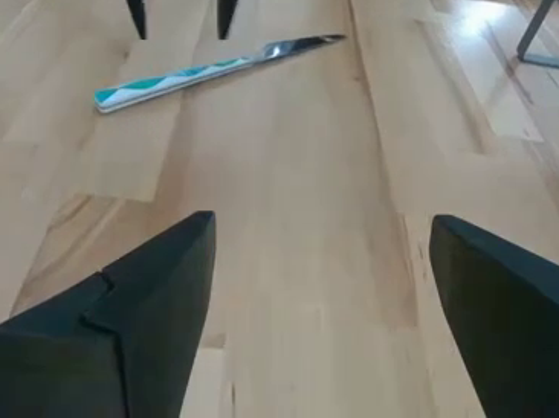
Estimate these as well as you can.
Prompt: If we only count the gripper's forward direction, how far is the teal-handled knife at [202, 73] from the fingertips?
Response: It's 10.3 inches.

